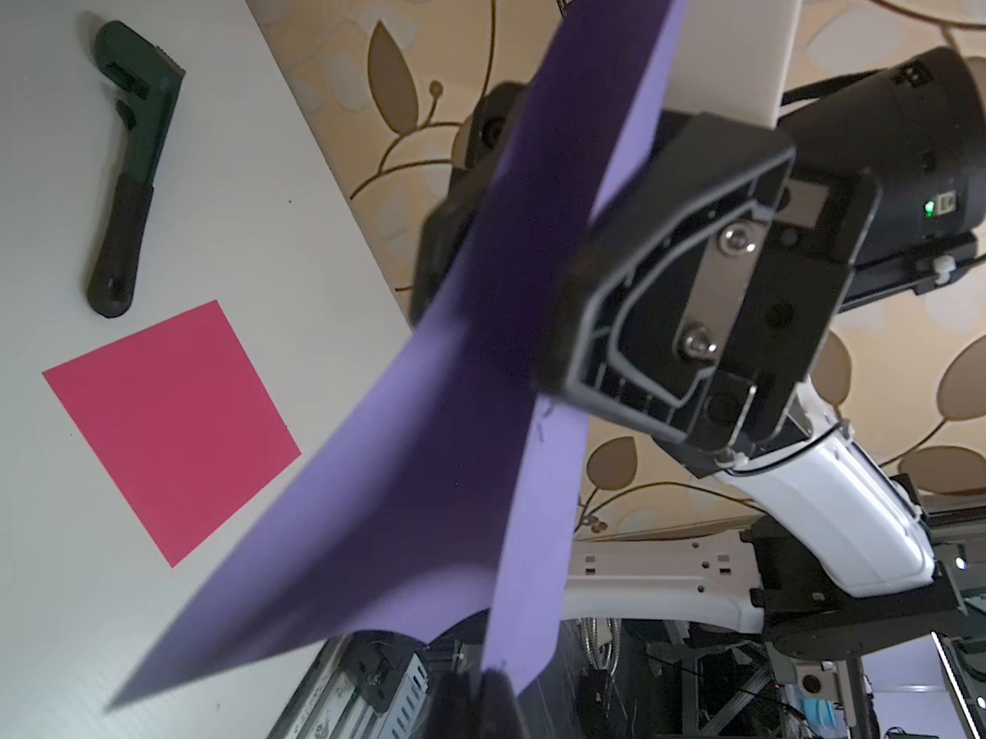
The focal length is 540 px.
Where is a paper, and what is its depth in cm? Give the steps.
Location: (167, 401)
Edge pixels: (106, 471), (255, 373)
Apparent span = √((255 - 106)² + (471 - 373)²) = 178 px
True span ≈ 13.7 cm
Depth = focal length · true span / apparent span = 540 · 13.7 / 178 = 41.6 cm
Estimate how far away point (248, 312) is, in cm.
48.2
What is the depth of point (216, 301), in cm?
45.6
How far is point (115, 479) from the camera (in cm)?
35.8
